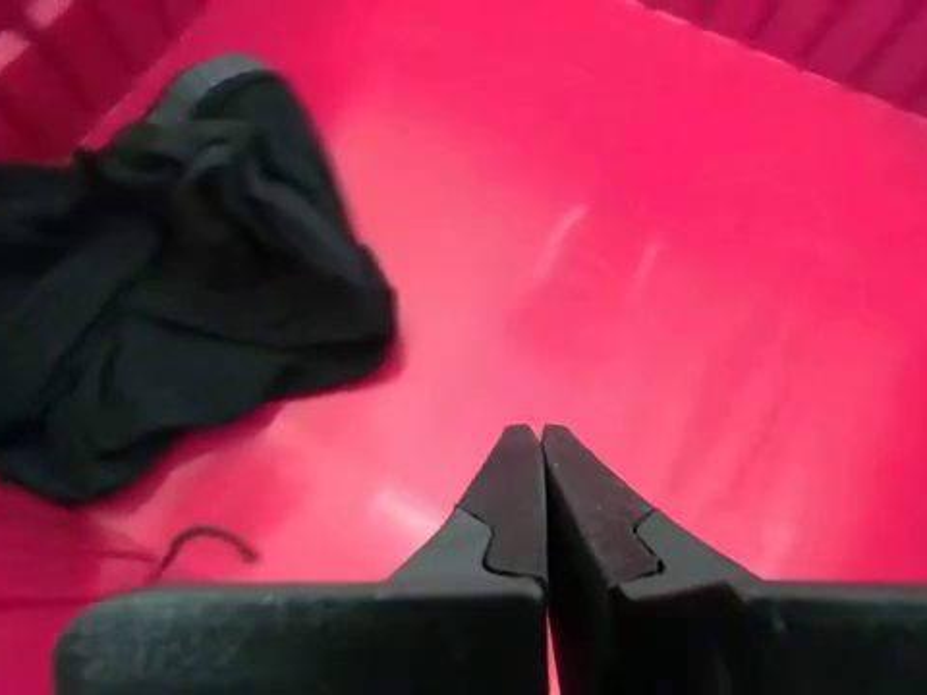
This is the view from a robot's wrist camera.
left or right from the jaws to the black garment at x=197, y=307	left
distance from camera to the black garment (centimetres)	26
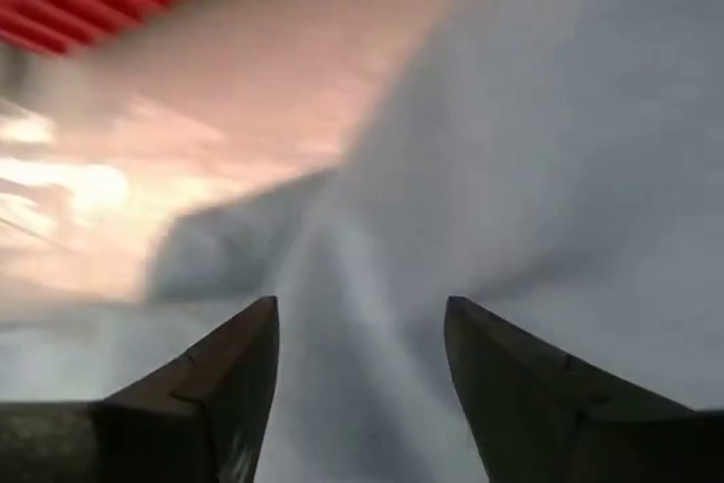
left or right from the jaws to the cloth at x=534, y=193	right
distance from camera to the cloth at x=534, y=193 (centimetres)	18
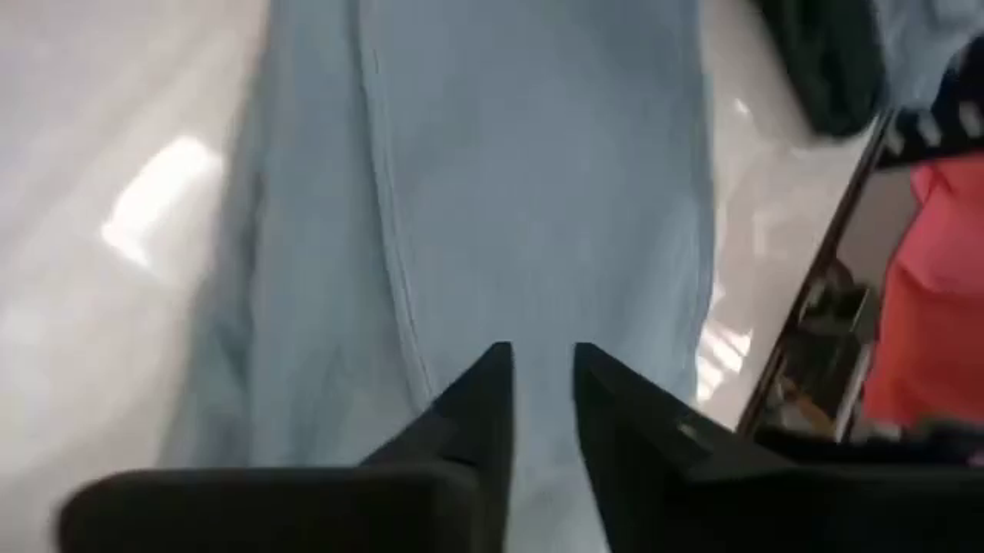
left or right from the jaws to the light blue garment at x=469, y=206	left
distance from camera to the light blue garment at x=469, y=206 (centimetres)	29
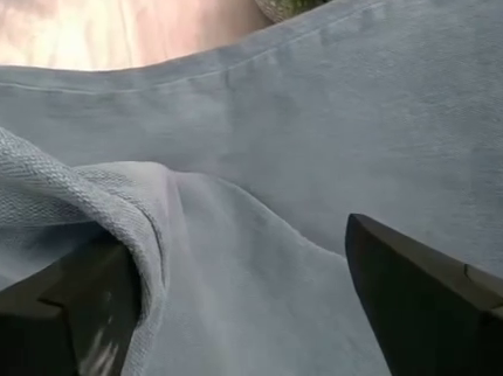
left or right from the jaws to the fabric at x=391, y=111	right
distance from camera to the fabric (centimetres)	21
